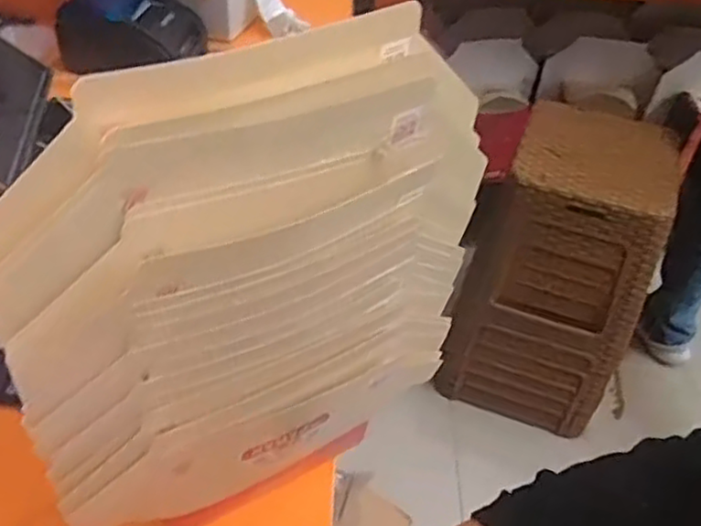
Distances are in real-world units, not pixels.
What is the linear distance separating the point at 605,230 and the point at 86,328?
1072 mm

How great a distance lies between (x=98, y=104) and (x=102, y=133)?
0.012m

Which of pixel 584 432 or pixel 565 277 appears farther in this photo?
pixel 584 432

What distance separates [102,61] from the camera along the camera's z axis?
39.25 inches

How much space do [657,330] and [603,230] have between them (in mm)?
593

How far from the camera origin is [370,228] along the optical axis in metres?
0.364

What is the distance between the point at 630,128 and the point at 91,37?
92.7 cm

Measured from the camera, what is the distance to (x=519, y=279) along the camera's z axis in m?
1.339

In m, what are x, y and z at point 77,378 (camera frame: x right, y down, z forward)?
(-0.134, 0.057, 0.342)

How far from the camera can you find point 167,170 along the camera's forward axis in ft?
0.962

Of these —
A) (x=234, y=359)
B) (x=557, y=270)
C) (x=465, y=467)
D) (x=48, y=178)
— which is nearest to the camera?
(x=48, y=178)

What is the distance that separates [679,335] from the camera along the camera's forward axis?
5.512 feet

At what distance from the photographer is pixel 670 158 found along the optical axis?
122.9cm

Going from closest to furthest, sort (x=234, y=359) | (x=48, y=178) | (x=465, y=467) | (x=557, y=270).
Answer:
(x=48, y=178) < (x=234, y=359) < (x=557, y=270) < (x=465, y=467)

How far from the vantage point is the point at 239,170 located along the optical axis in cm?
31.0

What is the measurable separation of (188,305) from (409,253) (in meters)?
0.135

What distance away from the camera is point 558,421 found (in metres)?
1.525

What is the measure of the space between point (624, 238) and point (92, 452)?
1.061 metres

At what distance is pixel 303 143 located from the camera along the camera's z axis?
0.318 m

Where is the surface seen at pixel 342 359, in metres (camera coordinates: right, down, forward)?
(-0.005, 0.059, 0.431)

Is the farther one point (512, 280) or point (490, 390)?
point (490, 390)

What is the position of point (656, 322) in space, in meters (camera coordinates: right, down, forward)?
(0.731, 0.142, 1.693)

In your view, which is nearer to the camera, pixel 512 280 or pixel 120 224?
pixel 120 224
